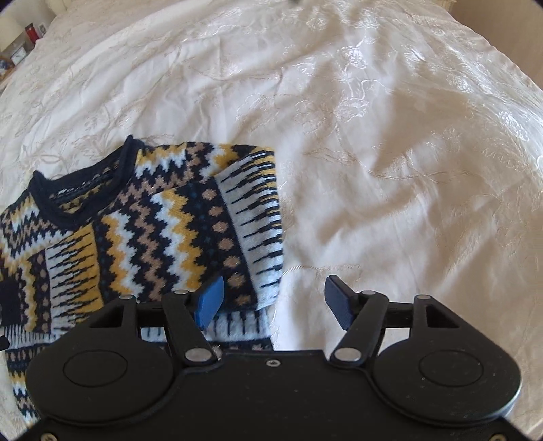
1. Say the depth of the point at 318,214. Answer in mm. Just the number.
237
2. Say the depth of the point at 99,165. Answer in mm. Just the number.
263
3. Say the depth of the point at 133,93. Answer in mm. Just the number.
308
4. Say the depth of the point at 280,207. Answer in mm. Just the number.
243
